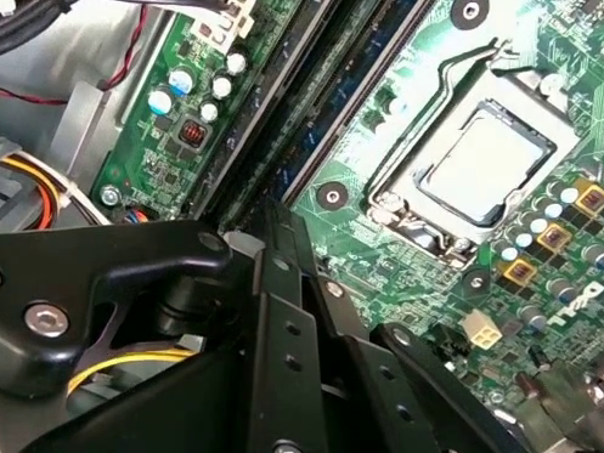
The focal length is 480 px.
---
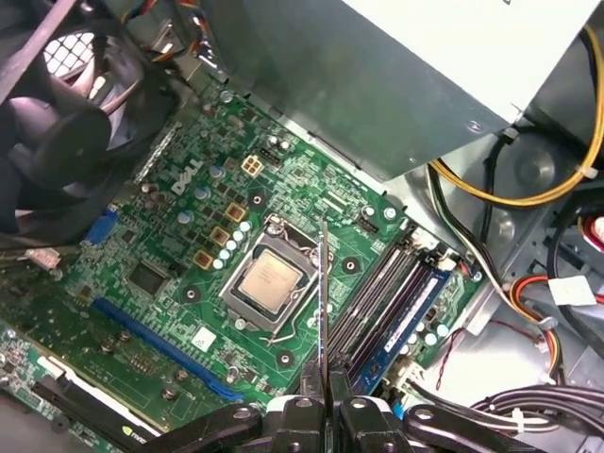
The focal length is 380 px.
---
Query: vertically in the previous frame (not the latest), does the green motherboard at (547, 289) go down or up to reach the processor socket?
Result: up
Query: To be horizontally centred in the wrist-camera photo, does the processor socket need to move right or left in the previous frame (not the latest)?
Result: left
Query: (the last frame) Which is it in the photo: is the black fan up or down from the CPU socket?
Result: up
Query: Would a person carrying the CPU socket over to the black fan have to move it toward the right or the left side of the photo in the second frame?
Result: left
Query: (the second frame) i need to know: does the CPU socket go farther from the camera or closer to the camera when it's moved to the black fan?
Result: closer
